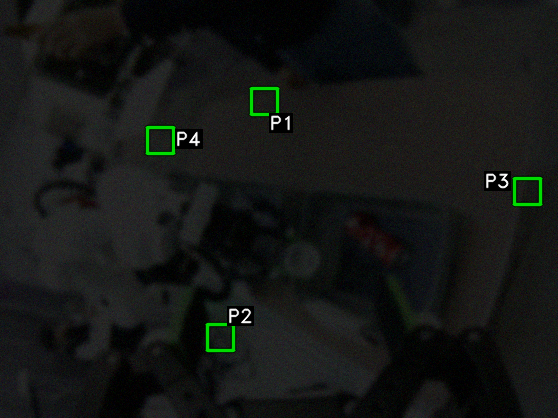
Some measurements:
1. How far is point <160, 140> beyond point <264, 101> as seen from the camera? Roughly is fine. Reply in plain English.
Point <160, 140> is farther from the camera than point <264, 101> by 1.16 m.
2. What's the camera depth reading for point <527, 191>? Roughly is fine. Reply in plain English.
Point <527, 191> appears at a camera distance of 1.05 m.
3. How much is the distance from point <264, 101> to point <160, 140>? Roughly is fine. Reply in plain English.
Point <264, 101> and point <160, 140> sit about 1.42 m from each other.
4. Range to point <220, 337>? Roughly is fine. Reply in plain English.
Along the camera's viewing axis, point <220, 337> is 1.09 m out.
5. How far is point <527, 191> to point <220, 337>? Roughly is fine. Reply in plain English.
The distance separating point <527, 191> and point <220, 337> is roughly 1.38 m.
